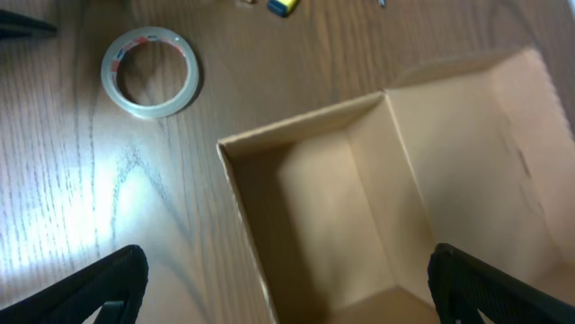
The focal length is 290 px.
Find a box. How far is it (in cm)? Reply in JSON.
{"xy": [428, 163], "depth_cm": 23.4}
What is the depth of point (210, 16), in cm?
32.2
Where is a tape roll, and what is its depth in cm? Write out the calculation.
Position in the image: (148, 34)
Edges: (101, 72), (198, 72)
Size in pixels = 198 − 101 = 97 px
Actual size ≈ 9.7 cm
Distance = focal length × actual size / size in pixels = 290 × 9.7 / 97 = 29.0 cm
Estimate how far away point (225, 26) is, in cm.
32.3
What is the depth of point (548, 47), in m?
0.366
